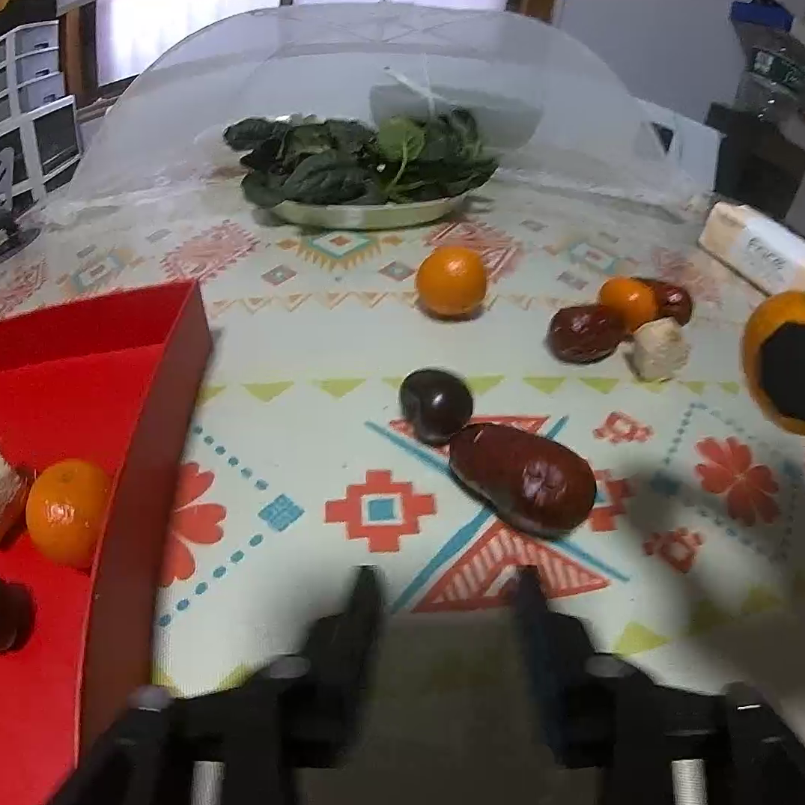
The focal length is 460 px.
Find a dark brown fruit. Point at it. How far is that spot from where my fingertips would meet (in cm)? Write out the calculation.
Where the fingertips would meet: pixel (447, 578), depth ~ 13.1 cm
Dark brown fruit: pixel (539, 485), depth ~ 14.1 cm
Ahead = object depth - fingertip depth = 14.1 - 13.1 = 1.0 cm
Right of the fingertips ~ 2.9 cm
Down from the fingertips ~ -2.6 cm
Total distance = sqrt(ahead**2 + right**2 + down**2) = sqrt(1.0**2 + 2.9**2 + (-2.6)**2) = 4.0 cm
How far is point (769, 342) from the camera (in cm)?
6.9
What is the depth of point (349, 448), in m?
0.170
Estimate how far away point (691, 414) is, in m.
0.211
